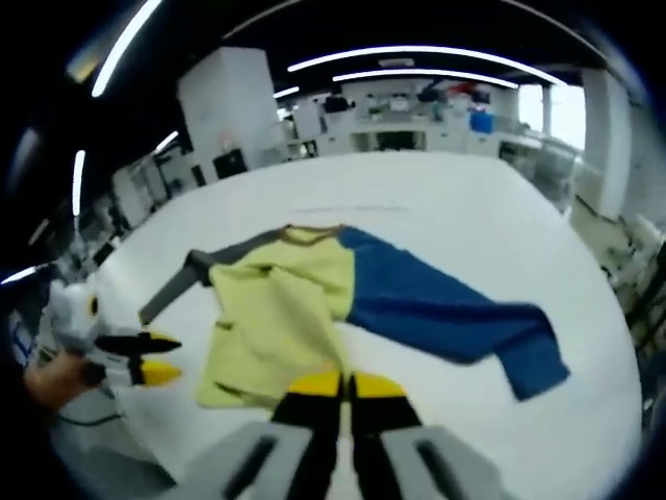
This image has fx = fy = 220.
Which of the two, the surface at column 423, row 376 or the surface at column 332, row 253, is further from the camera?
Options: the surface at column 423, row 376 | the surface at column 332, row 253
the surface at column 332, row 253
Say whether the surface at column 509, row 344 sits closer to the lens than the surface at column 497, row 413 does.
Options: Yes | No
No
Find which of the surface at column 198, row 254 and the surface at column 214, row 131 lies farther from the camera.
Options: the surface at column 198, row 254 | the surface at column 214, row 131
the surface at column 214, row 131
Let me know the depth of the surface at column 364, row 241.
Options: 368 millimetres | 1365 millimetres | 708 millimetres
368 millimetres
